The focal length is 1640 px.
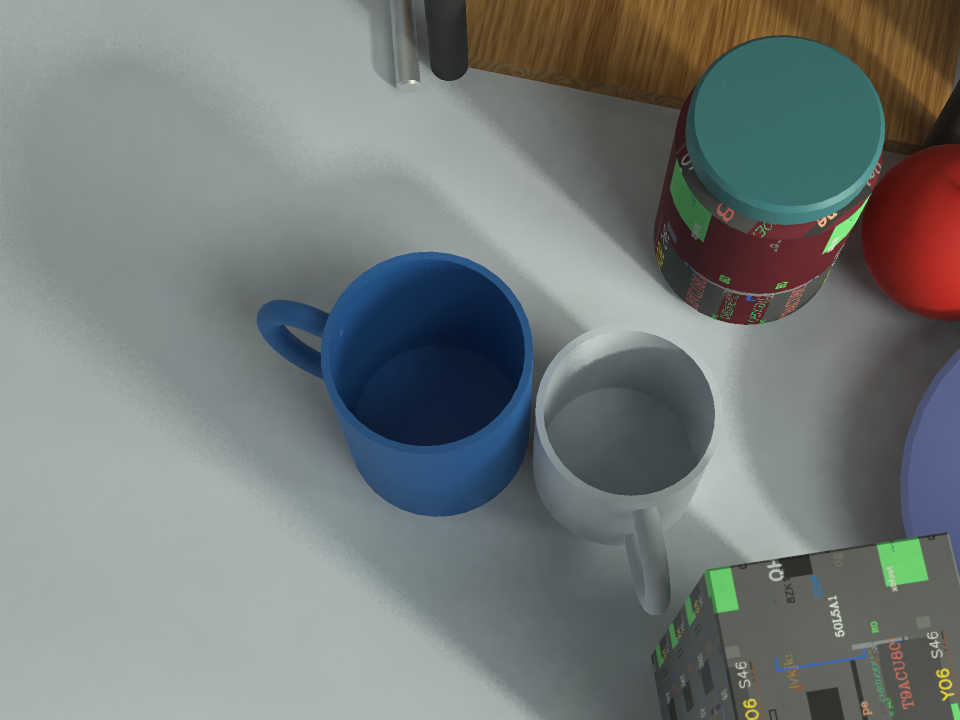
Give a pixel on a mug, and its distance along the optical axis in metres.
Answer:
(421, 377), 0.709 metres

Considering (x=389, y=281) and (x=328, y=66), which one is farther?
(x=328, y=66)

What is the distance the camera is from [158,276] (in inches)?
28.70

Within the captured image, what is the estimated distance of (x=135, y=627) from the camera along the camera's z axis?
2.239 ft

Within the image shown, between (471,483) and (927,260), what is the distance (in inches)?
8.07

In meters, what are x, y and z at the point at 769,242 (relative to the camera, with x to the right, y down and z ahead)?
(0.109, -0.044, 0.620)

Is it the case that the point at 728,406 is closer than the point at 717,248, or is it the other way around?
the point at 717,248

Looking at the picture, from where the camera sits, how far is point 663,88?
29.11 inches

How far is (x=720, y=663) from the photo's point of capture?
484 millimetres

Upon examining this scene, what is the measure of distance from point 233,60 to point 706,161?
0.853 feet

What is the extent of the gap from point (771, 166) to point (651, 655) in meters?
0.21

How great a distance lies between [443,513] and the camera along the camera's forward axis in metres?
0.69

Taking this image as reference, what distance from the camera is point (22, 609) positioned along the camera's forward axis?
2.249 ft

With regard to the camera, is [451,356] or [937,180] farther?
[451,356]

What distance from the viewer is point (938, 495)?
2.211 feet

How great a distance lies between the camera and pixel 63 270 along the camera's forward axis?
73.1cm

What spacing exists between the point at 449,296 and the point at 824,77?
16.7 cm

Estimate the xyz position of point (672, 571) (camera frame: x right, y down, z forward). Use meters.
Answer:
(0.080, 0.088, 0.686)
